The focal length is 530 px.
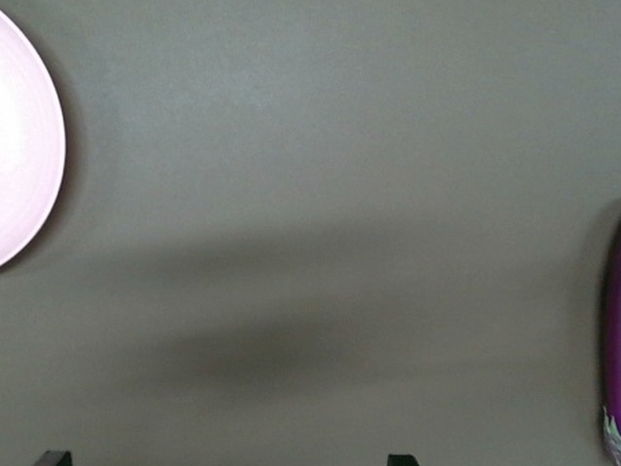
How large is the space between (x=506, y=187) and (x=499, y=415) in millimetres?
184

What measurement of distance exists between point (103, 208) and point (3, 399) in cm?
16.2

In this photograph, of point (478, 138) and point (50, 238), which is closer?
point (50, 238)

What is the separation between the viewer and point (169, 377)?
1.267 feet

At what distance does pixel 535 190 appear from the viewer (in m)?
0.416

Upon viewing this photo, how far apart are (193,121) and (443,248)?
20.5cm

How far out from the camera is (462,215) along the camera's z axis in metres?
0.408

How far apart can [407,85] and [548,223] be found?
0.152 m

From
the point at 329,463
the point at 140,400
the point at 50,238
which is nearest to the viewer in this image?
the point at 50,238

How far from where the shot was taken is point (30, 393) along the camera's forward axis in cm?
37.0

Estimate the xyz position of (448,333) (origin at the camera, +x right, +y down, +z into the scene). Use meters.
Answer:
(0.107, 0.078, 0.420)

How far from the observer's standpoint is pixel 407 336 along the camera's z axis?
414mm

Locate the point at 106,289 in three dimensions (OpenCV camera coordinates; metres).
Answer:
(-0.147, 0.040, 0.370)

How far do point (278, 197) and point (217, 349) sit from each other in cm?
12.2

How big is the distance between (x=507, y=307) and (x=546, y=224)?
69mm

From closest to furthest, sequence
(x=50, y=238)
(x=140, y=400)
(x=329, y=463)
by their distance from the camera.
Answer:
(x=50, y=238) < (x=140, y=400) < (x=329, y=463)

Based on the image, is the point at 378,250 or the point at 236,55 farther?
the point at 378,250

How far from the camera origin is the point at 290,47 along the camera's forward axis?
371 millimetres

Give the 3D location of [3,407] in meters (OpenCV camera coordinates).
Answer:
(-0.227, 0.129, 0.368)

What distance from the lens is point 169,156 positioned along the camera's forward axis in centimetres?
36.7

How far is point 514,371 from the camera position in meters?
0.435

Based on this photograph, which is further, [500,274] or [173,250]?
[500,274]

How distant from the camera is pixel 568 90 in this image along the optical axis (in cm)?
40.9
